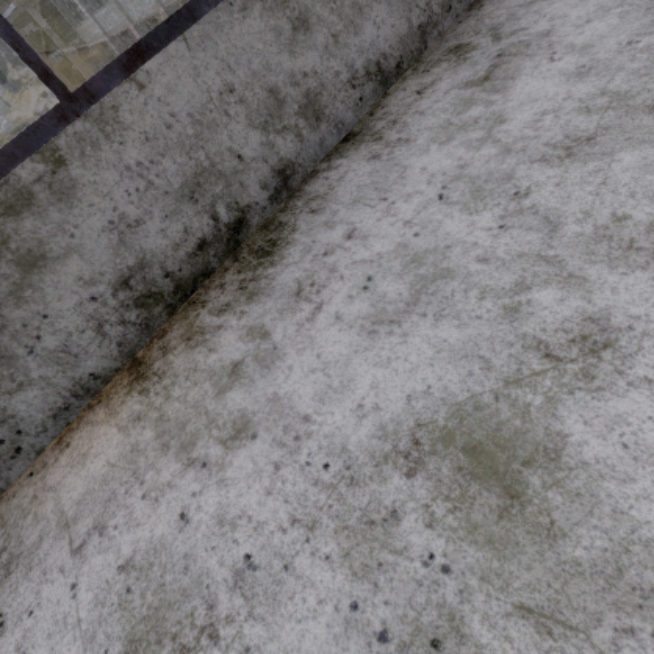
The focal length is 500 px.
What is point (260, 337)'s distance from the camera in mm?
1787

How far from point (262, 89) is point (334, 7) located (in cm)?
57

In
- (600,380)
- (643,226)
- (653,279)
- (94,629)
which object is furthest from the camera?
(94,629)

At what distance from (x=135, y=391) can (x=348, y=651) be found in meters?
1.29

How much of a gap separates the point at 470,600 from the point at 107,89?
1.94 m

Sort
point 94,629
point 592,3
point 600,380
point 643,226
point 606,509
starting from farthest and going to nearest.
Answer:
point 592,3
point 94,629
point 643,226
point 600,380
point 606,509

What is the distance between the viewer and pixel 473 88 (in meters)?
2.15

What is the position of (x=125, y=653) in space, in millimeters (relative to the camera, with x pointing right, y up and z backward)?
(-475, -770, -1269)

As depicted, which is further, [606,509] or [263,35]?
[263,35]

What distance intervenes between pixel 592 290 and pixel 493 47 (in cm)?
167

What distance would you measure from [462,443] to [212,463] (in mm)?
755

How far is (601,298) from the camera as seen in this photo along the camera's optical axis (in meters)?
1.19

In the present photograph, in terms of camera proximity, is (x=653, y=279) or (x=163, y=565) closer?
(x=653, y=279)

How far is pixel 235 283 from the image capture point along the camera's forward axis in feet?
6.92

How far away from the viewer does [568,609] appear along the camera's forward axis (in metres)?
0.87

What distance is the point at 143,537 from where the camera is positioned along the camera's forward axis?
1476 mm

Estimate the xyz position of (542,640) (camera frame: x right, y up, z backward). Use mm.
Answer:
(360, -517, -860)

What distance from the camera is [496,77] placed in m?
2.10

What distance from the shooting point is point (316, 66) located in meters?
2.29

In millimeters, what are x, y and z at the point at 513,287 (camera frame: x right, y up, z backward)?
(512, 113, -1343)

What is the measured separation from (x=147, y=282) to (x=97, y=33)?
36.9 m

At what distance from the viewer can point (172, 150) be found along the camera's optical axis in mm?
2004

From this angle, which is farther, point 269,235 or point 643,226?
point 269,235
